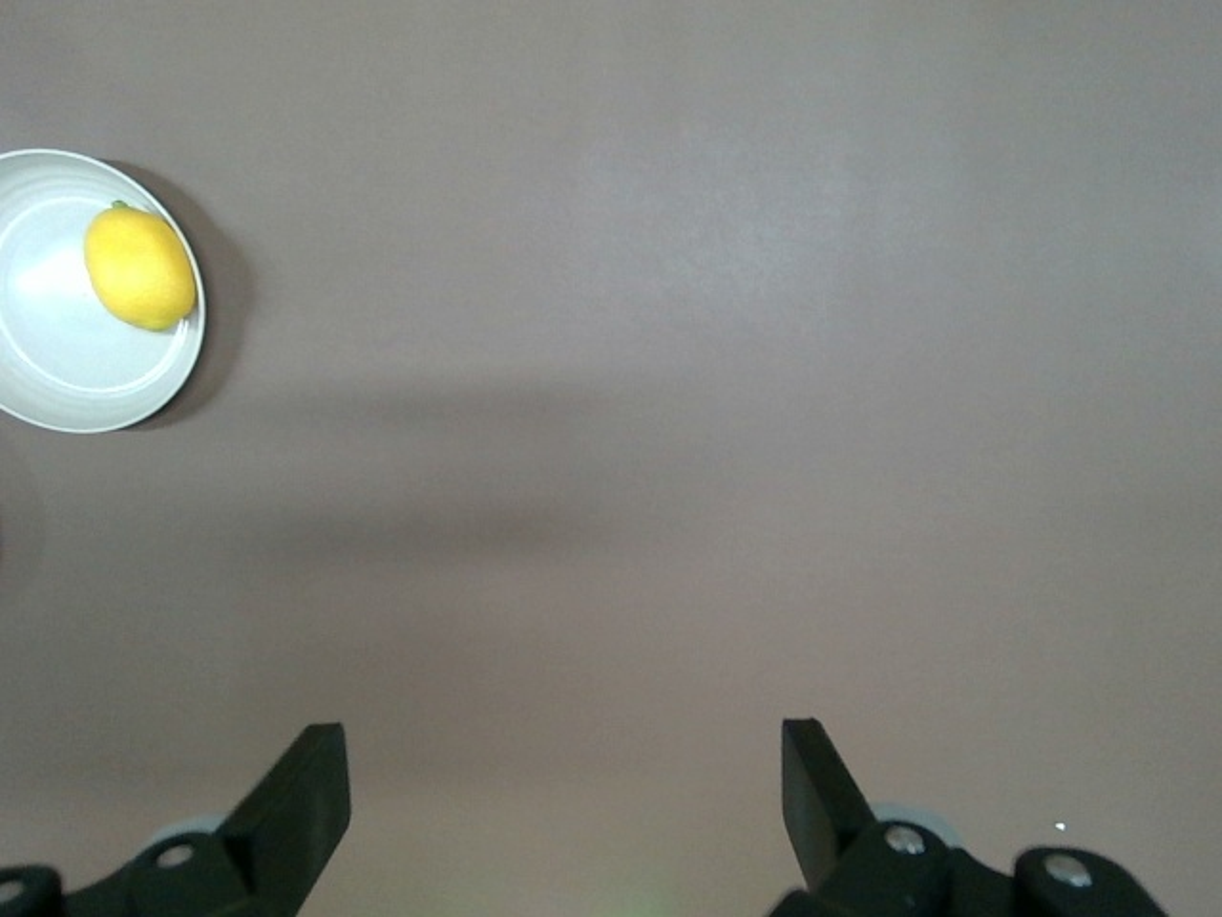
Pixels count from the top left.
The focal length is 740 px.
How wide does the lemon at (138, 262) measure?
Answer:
roughly 2.6 inches
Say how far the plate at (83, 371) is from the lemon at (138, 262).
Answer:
My estimate is 5.0 inches.
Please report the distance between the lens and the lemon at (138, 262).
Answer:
About 19.6 inches.
